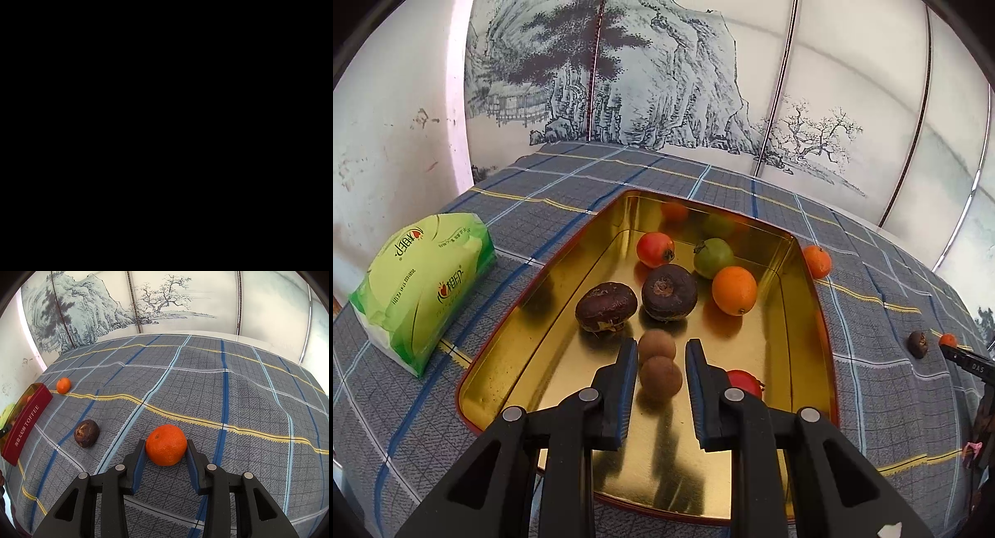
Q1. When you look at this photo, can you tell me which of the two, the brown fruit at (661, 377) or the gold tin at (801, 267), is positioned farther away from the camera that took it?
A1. the gold tin

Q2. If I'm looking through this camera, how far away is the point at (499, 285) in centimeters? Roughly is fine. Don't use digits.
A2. eighteen centimetres

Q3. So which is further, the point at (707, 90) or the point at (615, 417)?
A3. the point at (707, 90)

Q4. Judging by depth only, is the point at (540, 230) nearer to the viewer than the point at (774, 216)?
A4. yes

